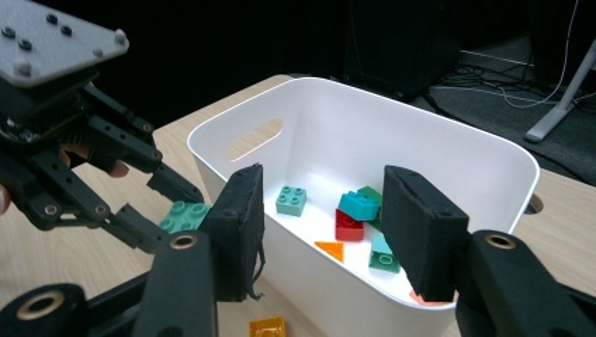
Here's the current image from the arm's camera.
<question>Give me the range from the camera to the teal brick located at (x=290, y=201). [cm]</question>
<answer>38.0cm</answer>
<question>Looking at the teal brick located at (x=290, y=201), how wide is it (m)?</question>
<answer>0.033m</answer>
